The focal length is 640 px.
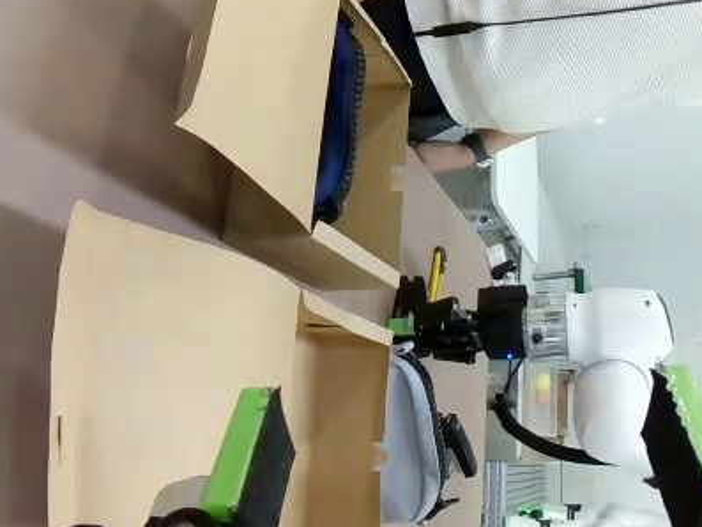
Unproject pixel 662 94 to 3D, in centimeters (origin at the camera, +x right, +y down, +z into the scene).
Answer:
(45.1, -24.6, 83.7)

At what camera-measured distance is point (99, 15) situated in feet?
1.528

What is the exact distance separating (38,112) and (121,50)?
0.380 feet

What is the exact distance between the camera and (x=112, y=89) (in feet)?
1.574

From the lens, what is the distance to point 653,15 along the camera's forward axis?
0.743 metres

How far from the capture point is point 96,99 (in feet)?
1.516

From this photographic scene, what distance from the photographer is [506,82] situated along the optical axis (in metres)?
0.881

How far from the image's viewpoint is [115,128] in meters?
0.482

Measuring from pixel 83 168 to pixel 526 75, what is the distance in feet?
2.102

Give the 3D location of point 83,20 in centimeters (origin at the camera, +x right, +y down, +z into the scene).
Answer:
(-21.2, -18.4, 44.6)

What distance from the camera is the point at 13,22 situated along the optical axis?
37.9cm

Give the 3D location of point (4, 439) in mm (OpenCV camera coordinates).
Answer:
(-216, 109, 349)

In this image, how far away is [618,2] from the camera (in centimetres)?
74.6

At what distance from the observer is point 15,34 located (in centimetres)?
38.1

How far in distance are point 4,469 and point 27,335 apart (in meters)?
0.088

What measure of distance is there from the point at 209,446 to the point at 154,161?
24.8 cm
